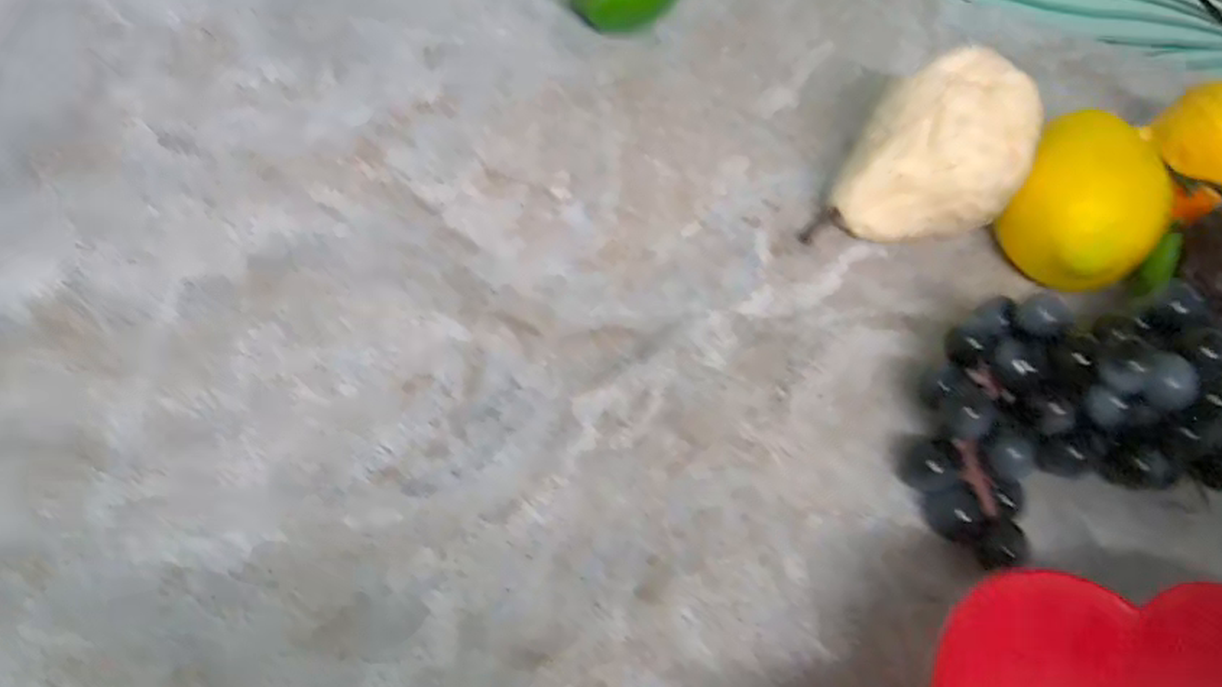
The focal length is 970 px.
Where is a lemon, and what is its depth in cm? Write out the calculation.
Pixel: (1088, 217)
Opposite edges: (1030, 174), (1159, 240)
Size in pixels = sqrt((1159 - 1030)^2 + (240 - 174)^2) = 145 px
Real size ≈ 6.0 cm
Distance = focal length * real size / size in pixels = 970 * 6.0 / 145 = 40.1 cm
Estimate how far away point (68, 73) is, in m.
0.357
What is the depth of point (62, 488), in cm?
28.0
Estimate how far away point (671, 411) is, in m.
0.350
